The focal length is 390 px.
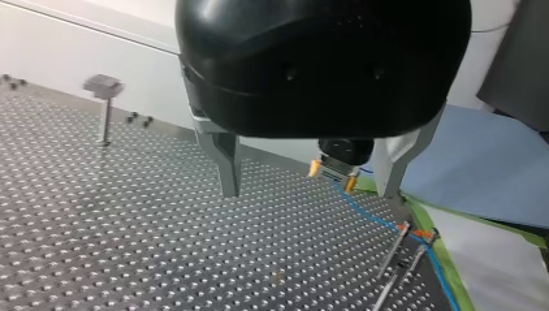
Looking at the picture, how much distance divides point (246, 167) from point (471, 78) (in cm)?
104.7

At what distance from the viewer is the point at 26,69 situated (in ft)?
4.031

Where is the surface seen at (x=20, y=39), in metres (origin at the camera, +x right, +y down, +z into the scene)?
(-0.753, -0.343, 1.190)

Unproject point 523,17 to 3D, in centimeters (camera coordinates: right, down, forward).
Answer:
(78.7, -43.6, 125.4)

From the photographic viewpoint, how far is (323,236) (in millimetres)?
593

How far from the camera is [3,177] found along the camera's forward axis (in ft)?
1.625

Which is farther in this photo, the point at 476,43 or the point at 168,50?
the point at 476,43

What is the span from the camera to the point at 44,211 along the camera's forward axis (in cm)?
46.4

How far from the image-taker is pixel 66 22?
1166 millimetres

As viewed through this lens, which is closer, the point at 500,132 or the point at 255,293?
the point at 255,293

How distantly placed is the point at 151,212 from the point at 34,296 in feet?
0.586

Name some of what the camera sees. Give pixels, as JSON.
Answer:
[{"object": "blue cable", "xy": [372, 216]}]

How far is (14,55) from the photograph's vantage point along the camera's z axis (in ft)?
3.968

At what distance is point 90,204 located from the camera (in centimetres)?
49.9

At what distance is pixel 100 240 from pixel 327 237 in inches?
12.33

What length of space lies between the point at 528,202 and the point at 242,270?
2.573 feet

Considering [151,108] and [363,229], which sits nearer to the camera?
[363,229]

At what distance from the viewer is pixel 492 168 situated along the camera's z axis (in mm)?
1010
